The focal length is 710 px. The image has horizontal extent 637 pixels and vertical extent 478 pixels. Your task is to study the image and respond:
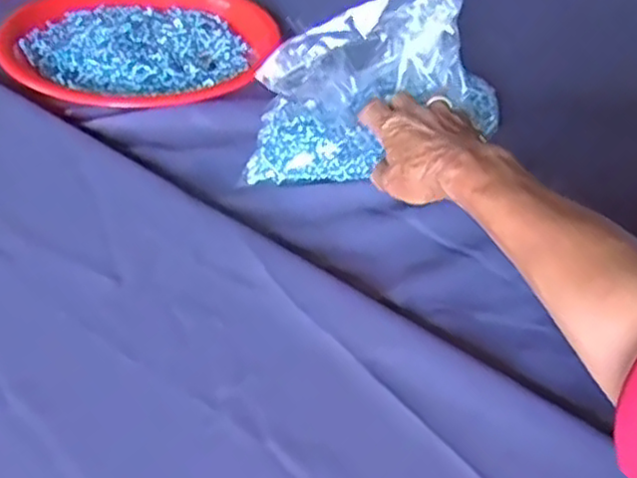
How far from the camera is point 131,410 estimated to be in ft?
1.278

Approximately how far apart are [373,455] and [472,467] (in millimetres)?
52

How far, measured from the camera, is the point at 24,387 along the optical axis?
39.8 cm

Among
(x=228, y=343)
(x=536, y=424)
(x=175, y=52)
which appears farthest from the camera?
(x=175, y=52)

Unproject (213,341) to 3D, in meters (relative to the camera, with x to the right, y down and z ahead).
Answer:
(-0.063, 0.062, 0.429)

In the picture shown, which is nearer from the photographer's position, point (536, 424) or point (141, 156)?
point (536, 424)

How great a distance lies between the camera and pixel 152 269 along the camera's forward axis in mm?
469

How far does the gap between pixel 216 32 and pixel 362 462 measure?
520 millimetres

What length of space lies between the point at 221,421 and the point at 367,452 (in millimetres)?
81

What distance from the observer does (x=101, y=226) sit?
497mm

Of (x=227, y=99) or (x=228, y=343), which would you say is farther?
(x=227, y=99)

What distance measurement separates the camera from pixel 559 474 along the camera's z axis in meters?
0.367

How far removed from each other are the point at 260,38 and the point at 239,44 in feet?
0.074

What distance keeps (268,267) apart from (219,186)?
0.405 ft

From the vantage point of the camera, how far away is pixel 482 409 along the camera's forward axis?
1.295ft

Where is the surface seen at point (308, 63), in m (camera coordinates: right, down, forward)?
(-0.008, -0.147, 0.593)

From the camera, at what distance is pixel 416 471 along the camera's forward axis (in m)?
0.365

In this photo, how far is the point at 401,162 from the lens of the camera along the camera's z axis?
0.486 meters

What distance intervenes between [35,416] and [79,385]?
27 millimetres

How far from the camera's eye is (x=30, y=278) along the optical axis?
457mm

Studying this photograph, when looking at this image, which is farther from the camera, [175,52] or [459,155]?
[175,52]

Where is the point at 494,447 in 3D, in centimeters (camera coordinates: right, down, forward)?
(9.6, 11.3, 37.7)

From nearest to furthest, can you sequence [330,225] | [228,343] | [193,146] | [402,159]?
[228,343]
[402,159]
[330,225]
[193,146]
